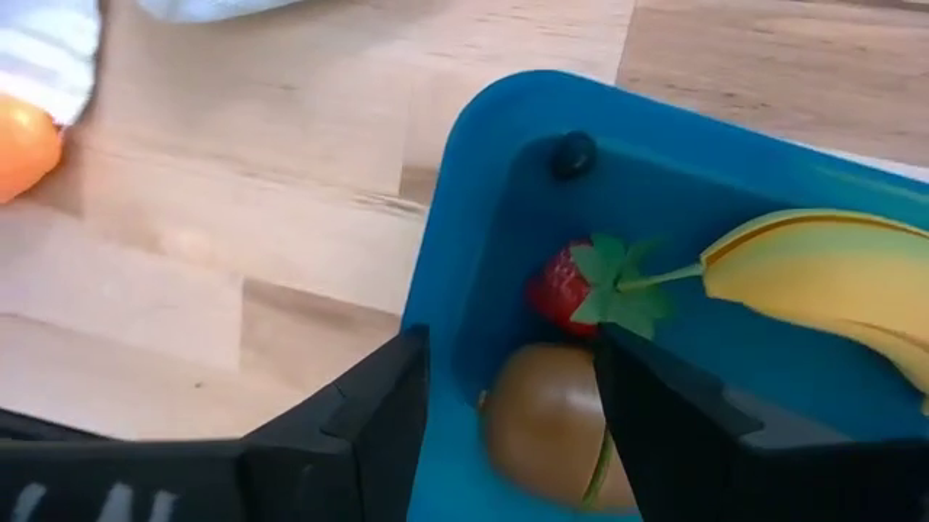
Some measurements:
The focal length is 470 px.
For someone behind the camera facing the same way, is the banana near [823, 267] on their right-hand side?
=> Yes
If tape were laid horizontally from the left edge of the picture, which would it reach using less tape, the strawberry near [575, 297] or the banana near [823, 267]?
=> The strawberry
